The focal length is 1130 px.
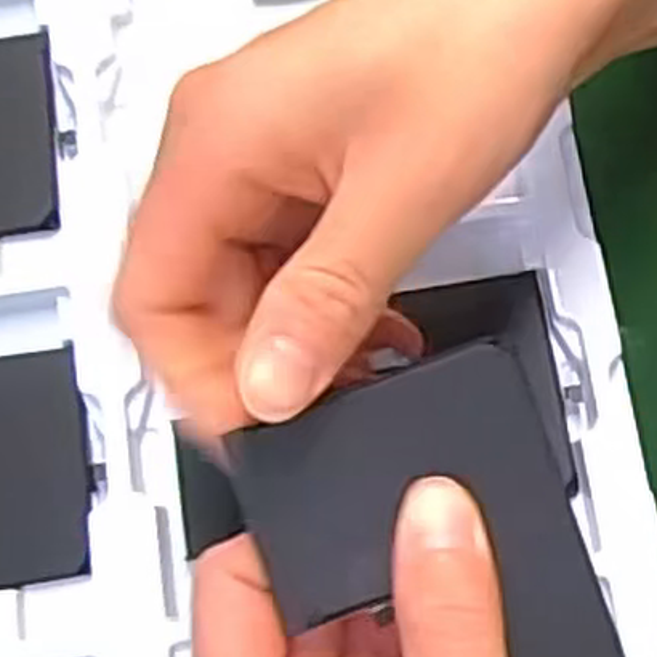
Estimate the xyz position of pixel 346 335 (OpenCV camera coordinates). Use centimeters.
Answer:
(0.4, 0.1, 21.9)

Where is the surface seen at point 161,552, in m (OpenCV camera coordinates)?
(-0.045, 0.060, 0.307)

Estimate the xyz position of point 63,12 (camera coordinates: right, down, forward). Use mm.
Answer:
(-82, -98, 354)

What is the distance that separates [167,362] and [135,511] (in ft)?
0.293

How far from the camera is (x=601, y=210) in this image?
340 millimetres

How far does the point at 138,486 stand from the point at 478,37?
0.509ft

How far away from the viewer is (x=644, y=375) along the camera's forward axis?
12.86 inches

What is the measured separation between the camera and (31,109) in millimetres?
349

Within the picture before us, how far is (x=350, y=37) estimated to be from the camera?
0.221 meters

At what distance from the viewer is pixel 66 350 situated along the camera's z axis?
1.068 ft

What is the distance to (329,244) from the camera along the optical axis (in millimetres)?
221

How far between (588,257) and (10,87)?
182 mm

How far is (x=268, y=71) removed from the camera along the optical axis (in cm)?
21.8

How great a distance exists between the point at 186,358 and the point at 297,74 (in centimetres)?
6.1

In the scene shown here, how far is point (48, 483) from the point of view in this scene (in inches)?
12.45

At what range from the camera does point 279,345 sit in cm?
21.6
